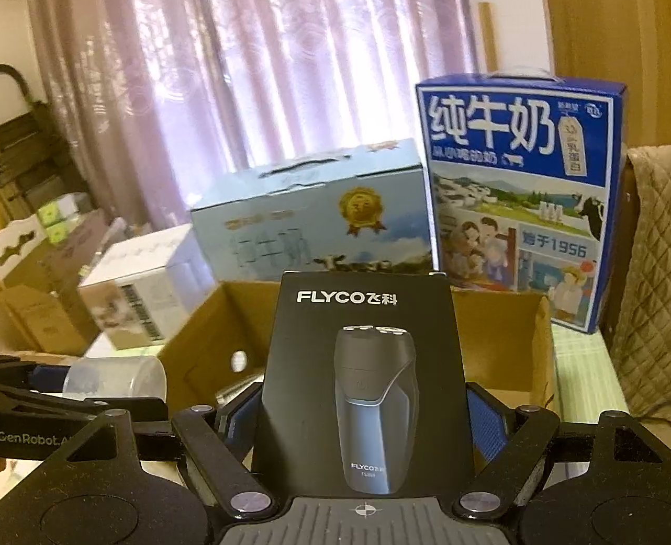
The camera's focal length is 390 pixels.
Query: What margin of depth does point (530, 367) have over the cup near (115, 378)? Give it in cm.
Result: 13.3
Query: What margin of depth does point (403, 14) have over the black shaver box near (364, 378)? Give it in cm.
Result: 90.1
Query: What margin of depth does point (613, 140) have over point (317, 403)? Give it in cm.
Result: 15.2
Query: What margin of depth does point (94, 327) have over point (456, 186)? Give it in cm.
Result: 69.0
